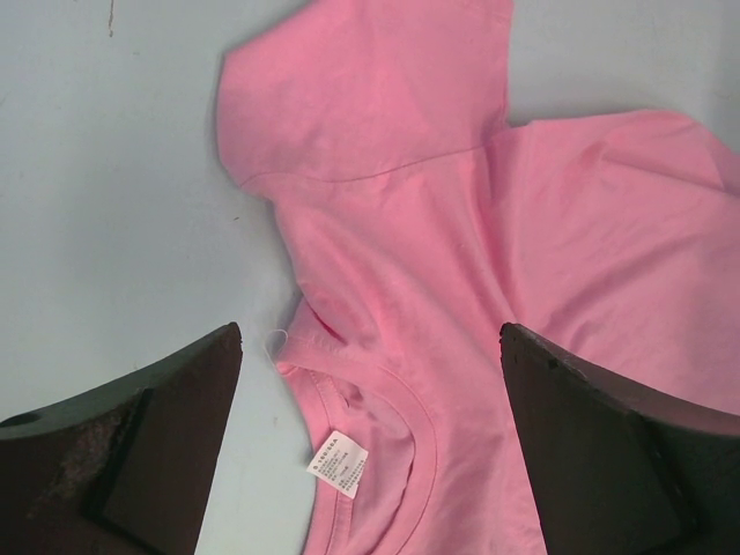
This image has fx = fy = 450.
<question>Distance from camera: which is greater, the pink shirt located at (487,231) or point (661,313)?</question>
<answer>Point (661,313) is farther.</answer>
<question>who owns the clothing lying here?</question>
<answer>i can't tell who owns it from the photo.</answer>
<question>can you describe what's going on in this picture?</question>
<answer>a pink garment is spread out loosely on a pale grey surface, with its neckline and a small white label near the bottom. two dark gripper fingers reach in from the lower left and lower right corners. nothing seems to be gripped right now.</answer>
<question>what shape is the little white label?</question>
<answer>roughly rectangular</answer>
